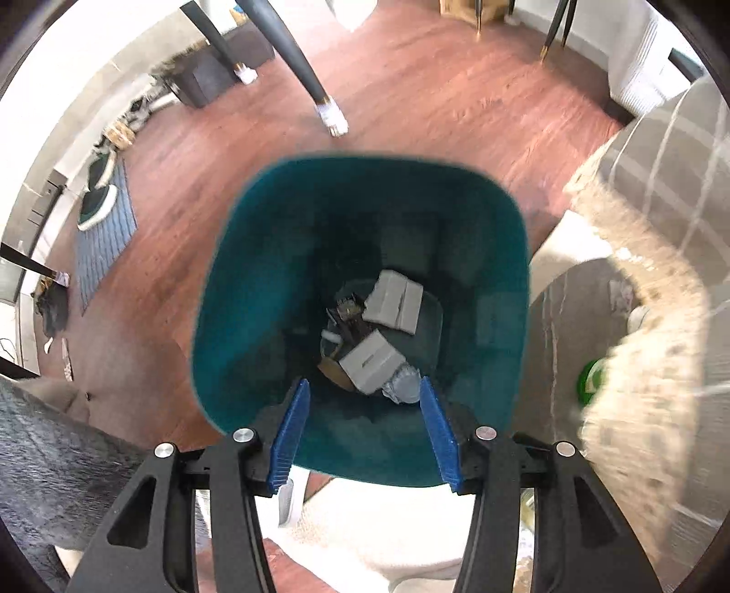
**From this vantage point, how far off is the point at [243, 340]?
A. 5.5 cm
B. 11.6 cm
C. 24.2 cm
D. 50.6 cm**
C. 24.2 cm

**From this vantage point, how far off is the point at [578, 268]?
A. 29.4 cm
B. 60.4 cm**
A. 29.4 cm

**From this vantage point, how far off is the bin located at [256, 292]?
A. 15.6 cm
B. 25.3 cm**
B. 25.3 cm

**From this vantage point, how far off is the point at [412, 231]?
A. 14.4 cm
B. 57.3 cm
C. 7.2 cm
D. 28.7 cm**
D. 28.7 cm

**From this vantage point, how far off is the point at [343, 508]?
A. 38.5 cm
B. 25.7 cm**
A. 38.5 cm

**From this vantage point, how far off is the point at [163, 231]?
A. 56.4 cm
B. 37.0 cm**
A. 56.4 cm

